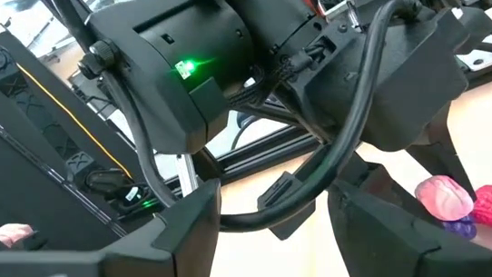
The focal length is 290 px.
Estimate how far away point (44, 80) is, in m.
2.042
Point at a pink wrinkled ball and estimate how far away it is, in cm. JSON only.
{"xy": [444, 198], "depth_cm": 17.6}
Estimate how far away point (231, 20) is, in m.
0.146
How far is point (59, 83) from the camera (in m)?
2.103
